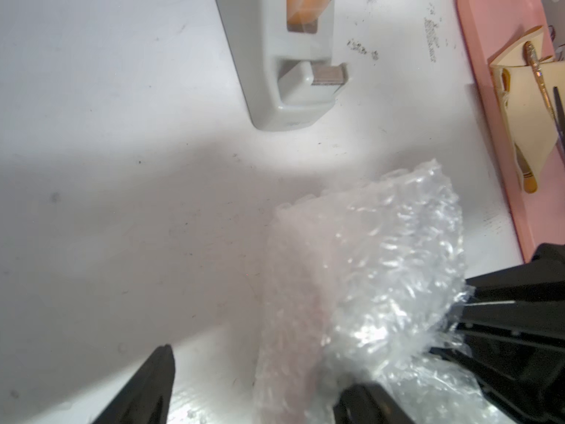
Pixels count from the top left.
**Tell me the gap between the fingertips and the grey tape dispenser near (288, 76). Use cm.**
About 12.4 centimetres

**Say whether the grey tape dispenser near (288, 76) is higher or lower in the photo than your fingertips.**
Higher

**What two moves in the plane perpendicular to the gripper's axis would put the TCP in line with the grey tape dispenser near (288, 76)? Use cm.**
2.0 centimetres right and 9.1 centimetres up

